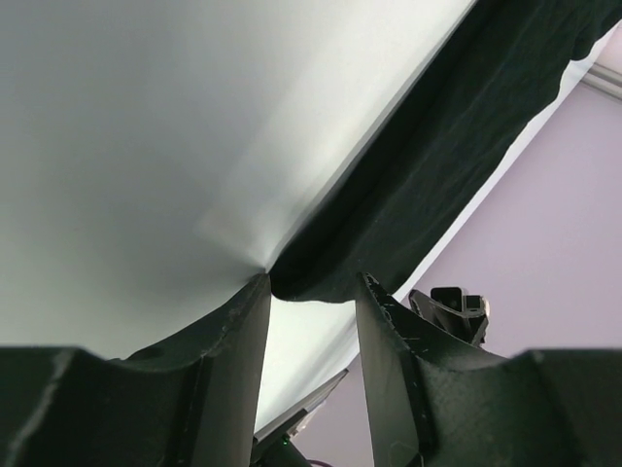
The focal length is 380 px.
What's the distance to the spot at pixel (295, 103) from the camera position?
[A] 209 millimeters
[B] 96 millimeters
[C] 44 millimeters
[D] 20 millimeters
[B] 96 millimeters
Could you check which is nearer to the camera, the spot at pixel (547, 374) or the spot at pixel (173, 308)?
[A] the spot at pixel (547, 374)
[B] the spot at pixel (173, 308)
[A] the spot at pixel (547, 374)
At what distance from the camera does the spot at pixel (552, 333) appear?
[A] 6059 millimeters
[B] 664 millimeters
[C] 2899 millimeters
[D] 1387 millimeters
[B] 664 millimeters
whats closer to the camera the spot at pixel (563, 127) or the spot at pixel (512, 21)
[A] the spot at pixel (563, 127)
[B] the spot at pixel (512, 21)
[B] the spot at pixel (512, 21)
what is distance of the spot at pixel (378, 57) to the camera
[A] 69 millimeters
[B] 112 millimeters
[B] 112 millimeters
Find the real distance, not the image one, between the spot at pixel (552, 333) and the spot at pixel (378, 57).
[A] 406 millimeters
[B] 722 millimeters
[B] 722 millimeters
